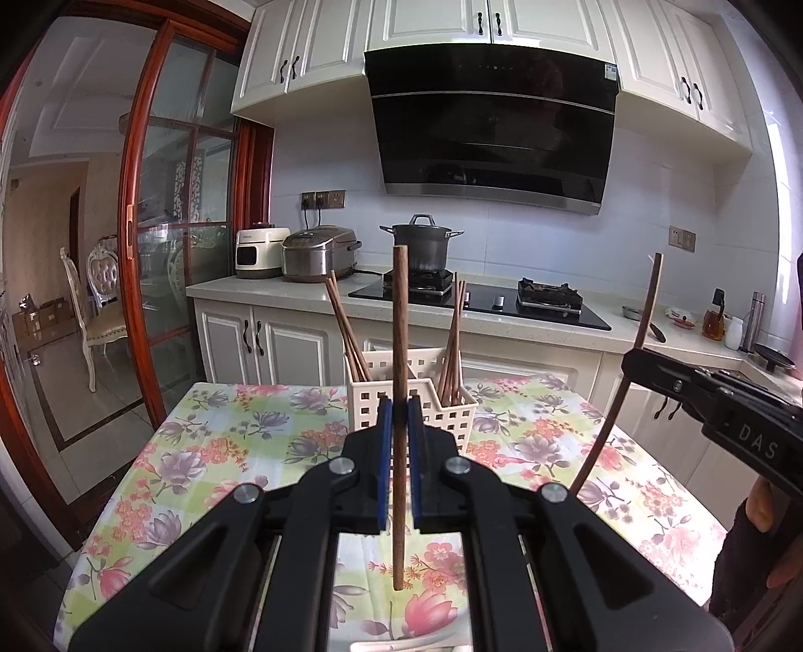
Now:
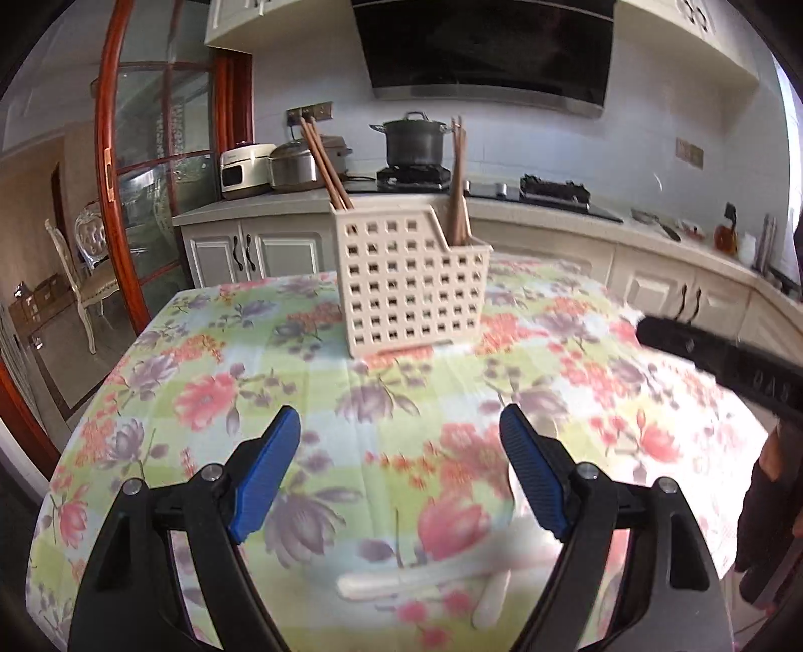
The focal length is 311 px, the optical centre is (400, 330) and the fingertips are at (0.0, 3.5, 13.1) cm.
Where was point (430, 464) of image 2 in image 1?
[416, 571]
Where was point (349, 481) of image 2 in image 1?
[356, 580]
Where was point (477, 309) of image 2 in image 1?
[463, 447]
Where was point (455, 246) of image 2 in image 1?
[448, 402]
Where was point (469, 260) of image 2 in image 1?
[458, 415]
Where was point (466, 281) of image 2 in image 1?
[455, 429]
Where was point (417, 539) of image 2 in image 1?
[404, 622]
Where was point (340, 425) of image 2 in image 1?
[350, 538]
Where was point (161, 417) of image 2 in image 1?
[196, 513]
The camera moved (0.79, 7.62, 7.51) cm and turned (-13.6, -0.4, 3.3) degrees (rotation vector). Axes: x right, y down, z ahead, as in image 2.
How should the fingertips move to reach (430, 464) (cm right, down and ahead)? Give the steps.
Same point in image 1: (416, 571)
Lens distortion: too large to triangulate
Depth ≈ 20.6 cm
Right of the camera ≈ 2.2 cm
Down from the camera ≈ 9.6 cm
Offset = (right, down, depth) − fingertips = (2.2, 9.6, 20.6) − (0.0, 3.5, 13.1) = (2.2, 6.1, 7.5) cm
If I closed now, would that point be between the fingertips? no
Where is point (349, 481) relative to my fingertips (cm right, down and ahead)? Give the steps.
Same point in image 1: (356, 580)
Lens distortion: too large to triangulate
Depth ≈ 19.4 cm
Right of the camera ≈ -3.5 cm
Down from the camera ≈ 10.4 cm
Offset = (right, down, depth) − fingertips = (-3.5, 10.4, 19.4) − (0.0, 3.5, 13.1) = (-3.5, 6.9, 6.3) cm
If I closed now, would that point be between the fingertips? no
